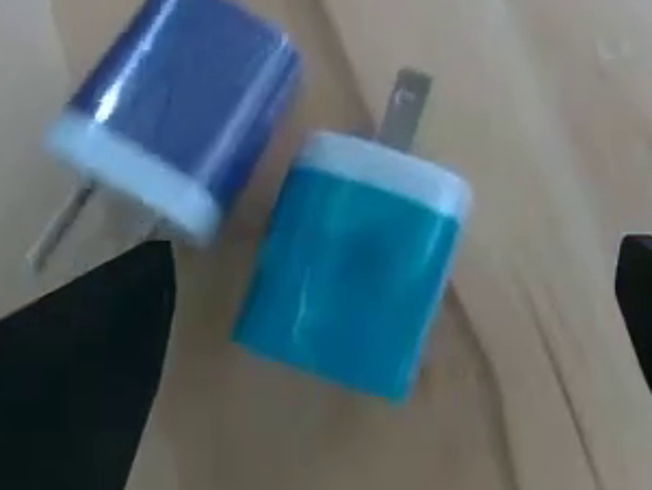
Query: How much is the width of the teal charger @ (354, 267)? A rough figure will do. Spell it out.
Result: Three centimetres
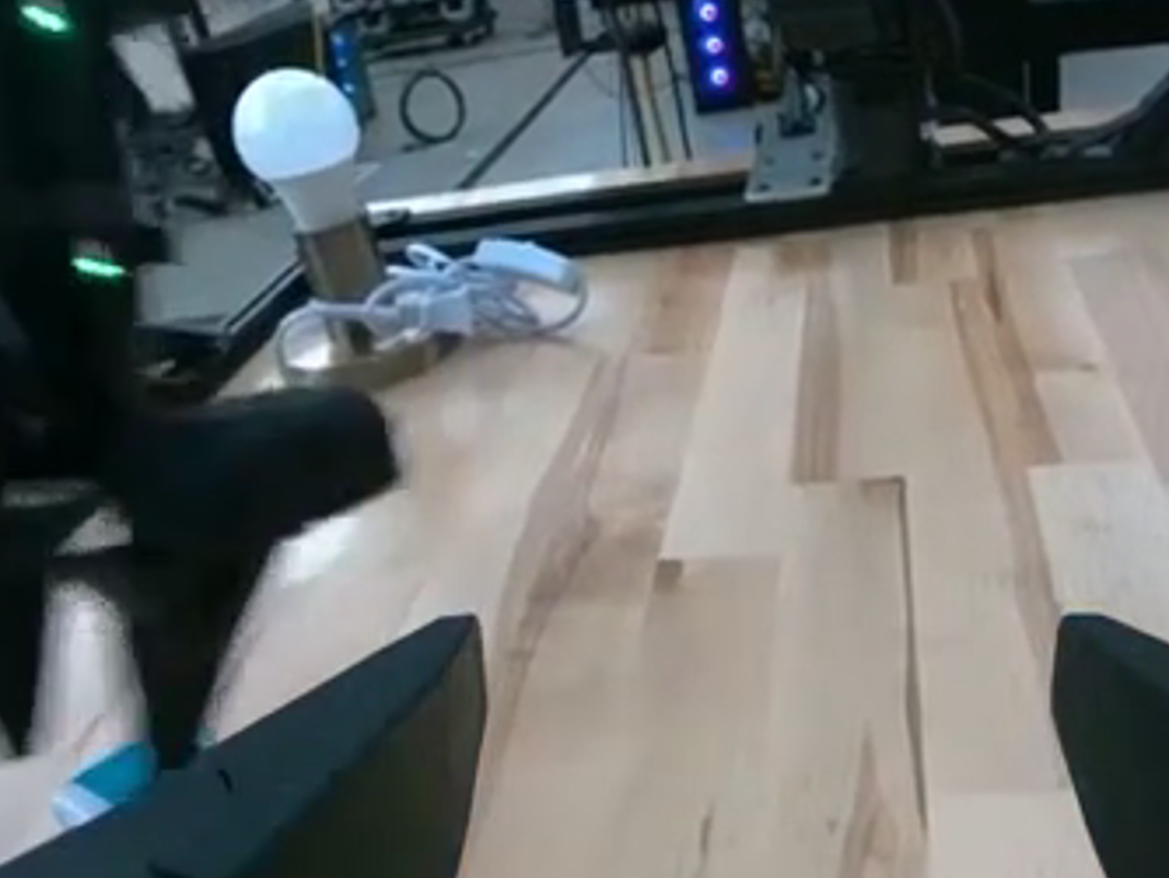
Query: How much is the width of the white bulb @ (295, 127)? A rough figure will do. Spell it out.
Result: Six centimetres
